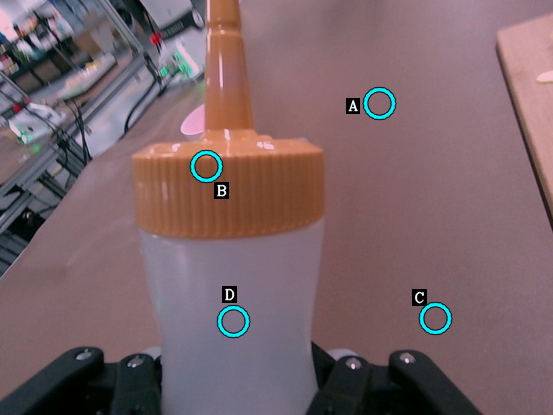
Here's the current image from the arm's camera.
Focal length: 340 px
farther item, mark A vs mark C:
Mark A.
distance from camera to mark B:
0.07 metres.
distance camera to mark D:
0.08 metres.
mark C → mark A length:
0.32 metres.
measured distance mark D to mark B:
0.04 metres.
